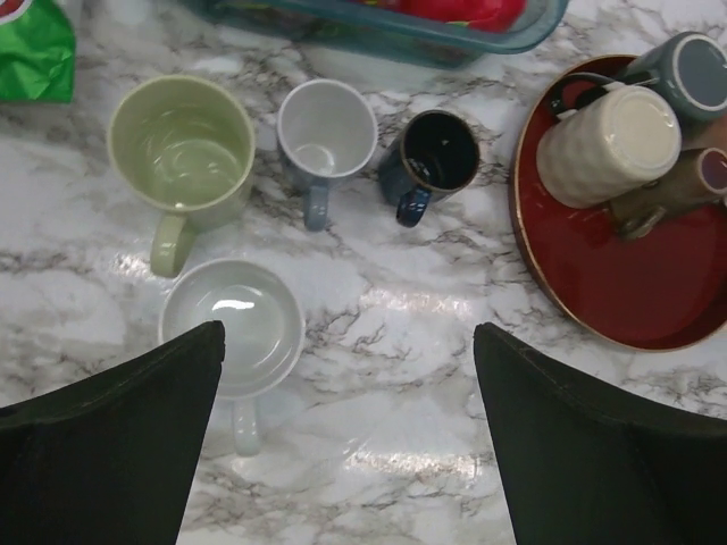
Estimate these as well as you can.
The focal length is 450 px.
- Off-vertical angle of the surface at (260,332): 64°
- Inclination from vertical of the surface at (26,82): 70°
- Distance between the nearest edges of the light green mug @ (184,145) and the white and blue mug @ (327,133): 0.6 inches
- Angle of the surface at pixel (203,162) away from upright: 76°
